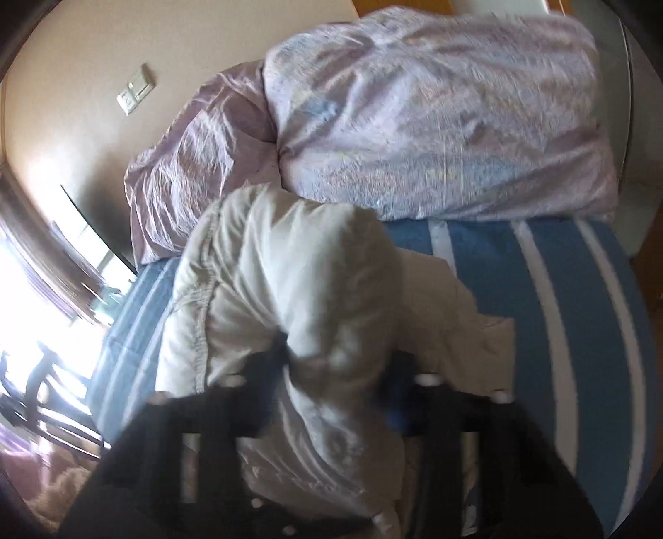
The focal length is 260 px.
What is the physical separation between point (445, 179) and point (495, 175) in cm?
6.9

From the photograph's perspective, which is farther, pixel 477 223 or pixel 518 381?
pixel 477 223

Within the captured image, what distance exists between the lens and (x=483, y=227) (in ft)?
1.040

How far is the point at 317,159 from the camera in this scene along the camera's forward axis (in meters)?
0.366

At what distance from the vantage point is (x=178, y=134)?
1.431ft

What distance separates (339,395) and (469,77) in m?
0.343

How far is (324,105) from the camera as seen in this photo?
312 millimetres

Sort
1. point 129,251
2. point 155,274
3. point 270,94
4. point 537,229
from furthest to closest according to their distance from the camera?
point 129,251
point 155,274
point 270,94
point 537,229

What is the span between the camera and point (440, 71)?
0.215 meters

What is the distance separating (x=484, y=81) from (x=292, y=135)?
1.006ft

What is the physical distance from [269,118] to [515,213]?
0.433 metres

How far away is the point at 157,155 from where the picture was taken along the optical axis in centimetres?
48.5

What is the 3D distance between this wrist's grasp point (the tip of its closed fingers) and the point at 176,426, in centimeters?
8.8

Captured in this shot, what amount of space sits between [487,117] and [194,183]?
505 millimetres

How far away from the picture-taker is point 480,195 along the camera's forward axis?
0.281 metres

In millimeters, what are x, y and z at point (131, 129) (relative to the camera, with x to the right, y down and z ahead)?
(-633, -454, 532)

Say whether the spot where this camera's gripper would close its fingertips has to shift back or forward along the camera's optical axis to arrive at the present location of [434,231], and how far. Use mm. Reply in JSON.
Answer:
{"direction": "forward", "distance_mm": 217}

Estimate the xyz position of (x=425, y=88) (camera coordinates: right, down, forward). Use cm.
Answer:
(11.6, -22.2, 23.6)

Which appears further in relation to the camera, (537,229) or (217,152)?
(217,152)

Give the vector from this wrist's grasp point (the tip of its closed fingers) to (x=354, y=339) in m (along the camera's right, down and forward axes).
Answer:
(0.008, -0.011, -0.037)

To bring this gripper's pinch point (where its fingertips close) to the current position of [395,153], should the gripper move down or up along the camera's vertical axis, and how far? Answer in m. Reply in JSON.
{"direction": "up", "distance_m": 0.186}

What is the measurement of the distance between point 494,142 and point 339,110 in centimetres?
21.7

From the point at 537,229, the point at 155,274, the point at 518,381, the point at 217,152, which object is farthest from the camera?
the point at 155,274

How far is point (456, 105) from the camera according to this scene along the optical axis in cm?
23.0

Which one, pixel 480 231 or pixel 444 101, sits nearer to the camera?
pixel 444 101

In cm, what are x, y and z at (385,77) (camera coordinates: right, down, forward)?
(7.1, -24.5, 24.9)

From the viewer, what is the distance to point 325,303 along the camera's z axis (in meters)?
0.092
